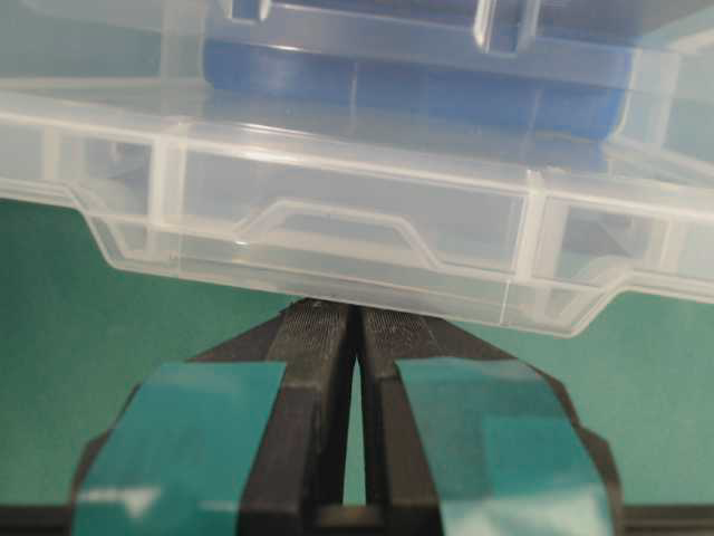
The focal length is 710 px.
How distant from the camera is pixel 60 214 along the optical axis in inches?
12.03

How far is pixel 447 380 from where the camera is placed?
3.39 inches

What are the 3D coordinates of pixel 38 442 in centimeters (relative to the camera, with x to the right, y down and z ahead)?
(-14.3, 8.4, 33.0)

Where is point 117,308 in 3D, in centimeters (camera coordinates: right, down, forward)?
(-10.0, 2.0, 31.2)

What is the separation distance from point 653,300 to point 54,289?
0.254m

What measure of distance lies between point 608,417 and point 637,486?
0.112ft

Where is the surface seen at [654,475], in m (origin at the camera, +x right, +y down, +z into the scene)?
(0.131, 0.090, 0.299)

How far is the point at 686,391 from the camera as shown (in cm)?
29.1

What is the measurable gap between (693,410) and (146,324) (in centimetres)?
23.4

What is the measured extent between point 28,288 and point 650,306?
0.266m

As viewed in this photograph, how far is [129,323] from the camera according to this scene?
312mm

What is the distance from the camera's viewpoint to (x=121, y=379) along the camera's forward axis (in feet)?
1.045

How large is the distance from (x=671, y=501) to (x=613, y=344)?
7.5 centimetres

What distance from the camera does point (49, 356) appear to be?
320 millimetres

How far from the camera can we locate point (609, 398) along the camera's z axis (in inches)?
11.62

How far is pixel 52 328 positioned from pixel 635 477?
0.860 ft

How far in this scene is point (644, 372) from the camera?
0.291 meters

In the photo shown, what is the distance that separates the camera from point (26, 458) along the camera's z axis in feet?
1.090
